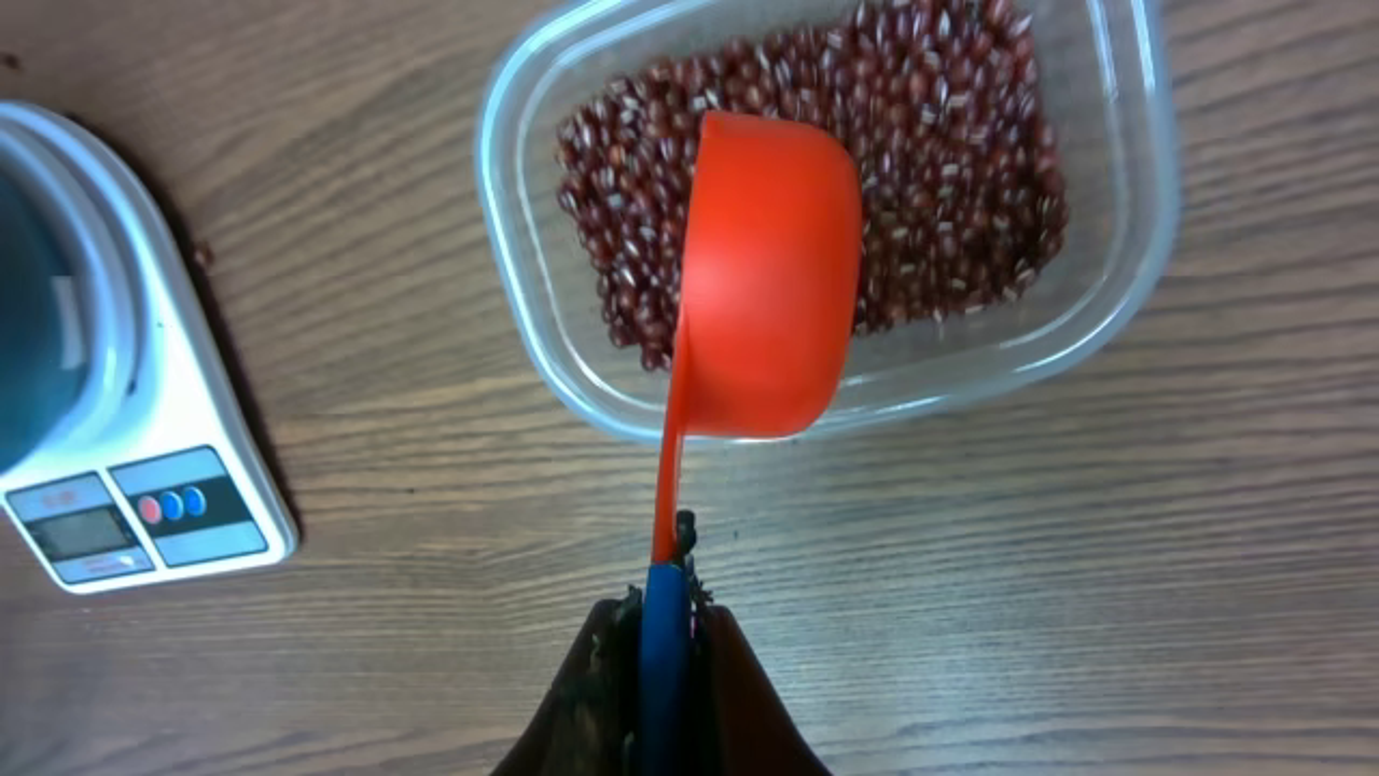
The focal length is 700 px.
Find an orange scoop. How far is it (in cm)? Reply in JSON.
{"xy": [772, 233], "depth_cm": 11.6}
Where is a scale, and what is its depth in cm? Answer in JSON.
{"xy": [145, 505], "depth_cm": 32.0}
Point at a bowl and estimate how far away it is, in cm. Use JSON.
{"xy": [1112, 160], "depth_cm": 15.7}
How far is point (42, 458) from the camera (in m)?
0.32
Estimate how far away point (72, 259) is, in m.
0.26
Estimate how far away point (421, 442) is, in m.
0.30
